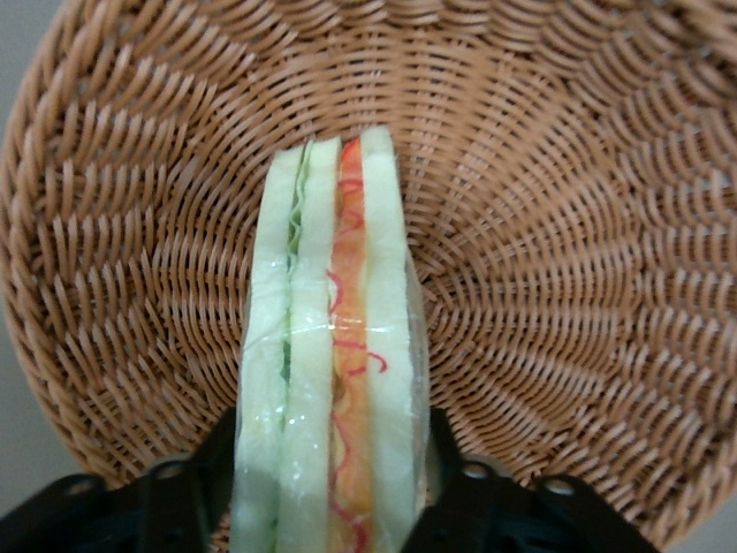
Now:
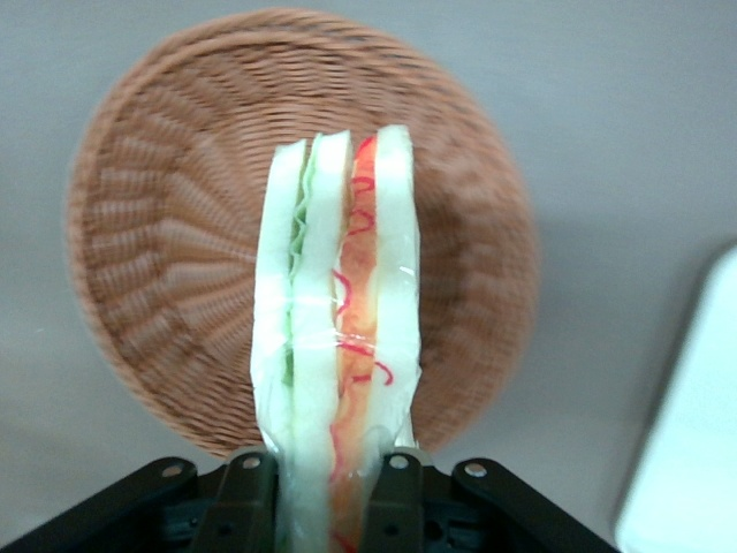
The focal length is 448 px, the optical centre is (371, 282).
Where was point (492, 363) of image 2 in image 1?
[648, 530]
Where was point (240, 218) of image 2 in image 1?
hidden
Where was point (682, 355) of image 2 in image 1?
out of view
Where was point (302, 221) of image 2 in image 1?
moved
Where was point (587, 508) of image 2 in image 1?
out of view
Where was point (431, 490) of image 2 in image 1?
on the gripper
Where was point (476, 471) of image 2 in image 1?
on the gripper
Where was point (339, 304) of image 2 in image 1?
moved
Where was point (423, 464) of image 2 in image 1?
on the gripper
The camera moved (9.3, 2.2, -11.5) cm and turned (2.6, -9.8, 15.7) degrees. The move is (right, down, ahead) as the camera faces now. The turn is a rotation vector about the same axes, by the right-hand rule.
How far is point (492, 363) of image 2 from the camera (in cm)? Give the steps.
Match in image 1: (648, 530)
Lens distortion: small
Corrected for the turn = (648, 530) rotated by (-2.6, 9.8, -15.7) degrees = (851, 486)
Shift in x = 851 - 492 = 359 px
Pixels from centre = 851 - 371 = 480 px
Depth = (focal length × move right - pixels from centre × move ahead) / shift = (448 × 9.3 - 480 × (-11.5)) / 359 = (4166.4 - (-5520)) / 359 = 9686.4 / 359 = 27.0 cm
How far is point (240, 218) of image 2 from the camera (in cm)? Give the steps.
Match in image 1: hidden, so can't triangulate
Depth ≈ 31.3 cm
